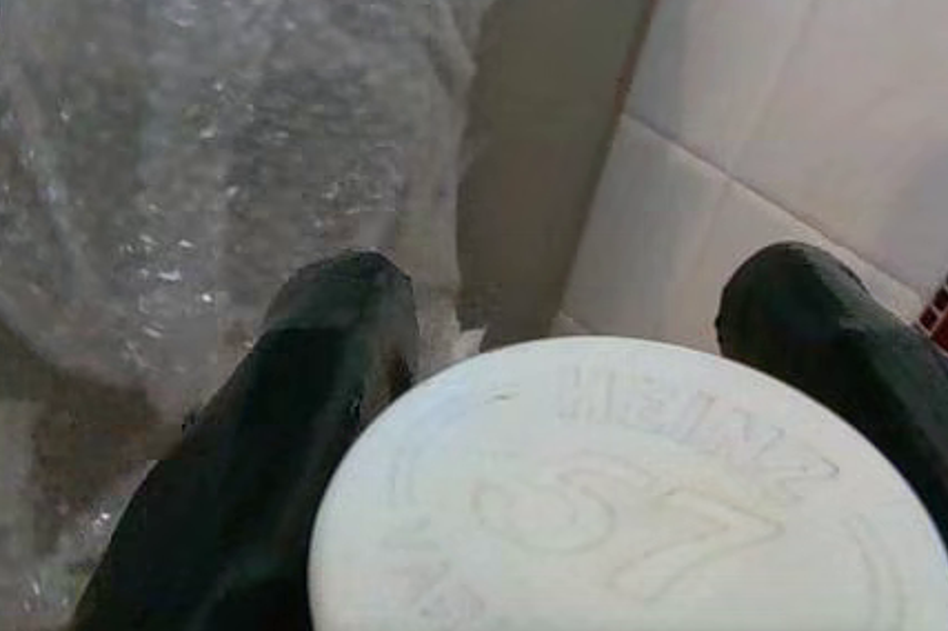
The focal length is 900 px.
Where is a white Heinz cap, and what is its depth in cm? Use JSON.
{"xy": [607, 558], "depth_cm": 5.6}
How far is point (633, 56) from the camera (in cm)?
71.2
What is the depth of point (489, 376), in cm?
6.7
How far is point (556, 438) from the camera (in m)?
0.062
